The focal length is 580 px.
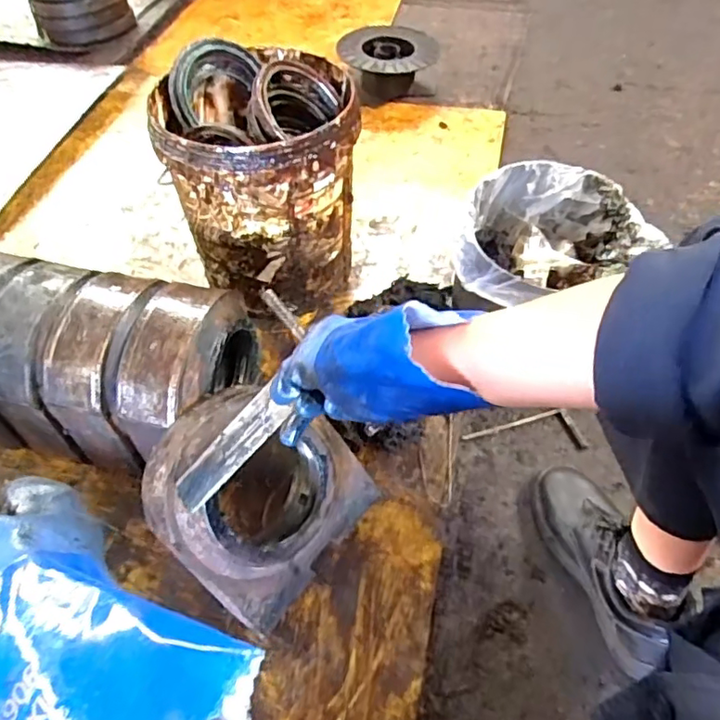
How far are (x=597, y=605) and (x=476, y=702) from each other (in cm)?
19.2

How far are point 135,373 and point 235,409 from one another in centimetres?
14.5

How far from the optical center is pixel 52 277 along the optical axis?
0.76m

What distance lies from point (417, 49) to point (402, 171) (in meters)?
0.50

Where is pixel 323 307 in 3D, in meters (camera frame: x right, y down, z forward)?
(-0.066, -0.095, 1.038)

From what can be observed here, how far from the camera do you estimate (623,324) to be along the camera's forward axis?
324 millimetres

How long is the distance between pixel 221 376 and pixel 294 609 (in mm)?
332

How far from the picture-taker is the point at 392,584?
74.4cm

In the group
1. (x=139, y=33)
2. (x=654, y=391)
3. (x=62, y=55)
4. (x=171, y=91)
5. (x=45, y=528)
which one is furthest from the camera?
(x=139, y=33)

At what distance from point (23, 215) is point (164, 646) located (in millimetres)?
1236

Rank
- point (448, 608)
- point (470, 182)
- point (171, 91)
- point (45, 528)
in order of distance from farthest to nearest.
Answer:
point (470, 182)
point (171, 91)
point (448, 608)
point (45, 528)

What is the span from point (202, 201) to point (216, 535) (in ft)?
1.58

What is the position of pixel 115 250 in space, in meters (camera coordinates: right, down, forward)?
(-0.498, -0.222, 1.173)

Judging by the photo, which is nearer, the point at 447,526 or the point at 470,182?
the point at 447,526

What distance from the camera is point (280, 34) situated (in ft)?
6.11

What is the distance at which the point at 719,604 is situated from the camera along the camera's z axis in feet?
1.19

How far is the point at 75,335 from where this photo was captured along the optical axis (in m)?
0.69

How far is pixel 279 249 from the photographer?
2.956ft

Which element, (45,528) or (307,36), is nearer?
(45,528)

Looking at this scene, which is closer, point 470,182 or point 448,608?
point 448,608

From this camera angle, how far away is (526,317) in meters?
0.39

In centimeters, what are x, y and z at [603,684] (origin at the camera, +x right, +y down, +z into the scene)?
(28.5, 37.9, 67.3)

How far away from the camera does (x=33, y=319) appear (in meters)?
0.70
